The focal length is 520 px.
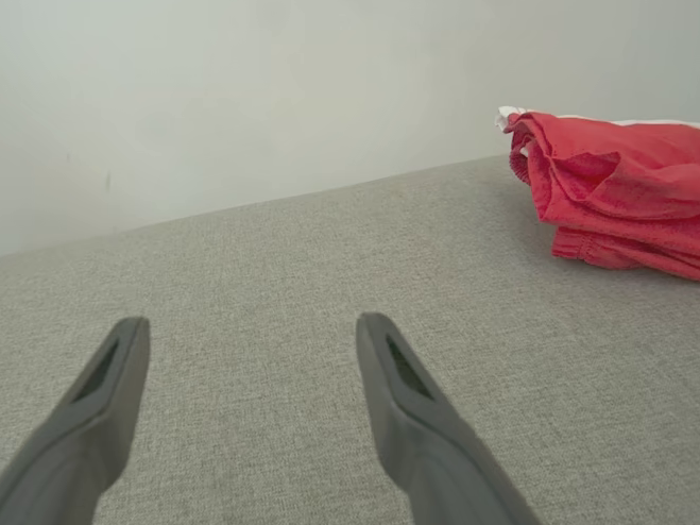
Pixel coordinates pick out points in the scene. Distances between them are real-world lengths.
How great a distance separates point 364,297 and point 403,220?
0.322 feet

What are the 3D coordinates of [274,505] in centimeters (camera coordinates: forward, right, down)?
(18.2, -2.7, 8.9)

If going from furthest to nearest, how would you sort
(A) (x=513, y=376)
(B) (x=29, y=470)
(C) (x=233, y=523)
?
1. (A) (x=513, y=376)
2. (C) (x=233, y=523)
3. (B) (x=29, y=470)

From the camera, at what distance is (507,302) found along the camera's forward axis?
279 mm

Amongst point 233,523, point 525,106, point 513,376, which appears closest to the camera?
point 233,523

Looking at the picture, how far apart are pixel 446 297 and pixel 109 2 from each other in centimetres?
45.3

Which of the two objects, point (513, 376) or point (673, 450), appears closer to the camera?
point (673, 450)

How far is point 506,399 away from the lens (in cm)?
22.3

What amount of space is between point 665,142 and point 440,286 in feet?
0.577

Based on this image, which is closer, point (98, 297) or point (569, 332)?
point (569, 332)

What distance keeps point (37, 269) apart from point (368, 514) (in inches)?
12.47

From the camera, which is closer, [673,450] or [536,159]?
[673,450]

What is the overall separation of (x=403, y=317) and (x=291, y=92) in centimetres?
38.0

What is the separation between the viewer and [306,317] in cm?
27.6

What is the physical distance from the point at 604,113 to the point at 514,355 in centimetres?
51.4

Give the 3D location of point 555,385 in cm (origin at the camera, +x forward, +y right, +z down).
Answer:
(22.9, 8.5, 5.2)

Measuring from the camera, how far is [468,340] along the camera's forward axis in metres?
0.255

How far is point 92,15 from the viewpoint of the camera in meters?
0.505

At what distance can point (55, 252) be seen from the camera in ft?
1.304

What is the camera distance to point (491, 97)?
2.051ft

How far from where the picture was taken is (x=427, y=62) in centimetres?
59.5

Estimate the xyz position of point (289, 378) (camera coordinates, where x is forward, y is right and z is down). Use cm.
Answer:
(23.7, -2.8, 5.4)

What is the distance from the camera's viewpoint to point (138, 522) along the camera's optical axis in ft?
0.575
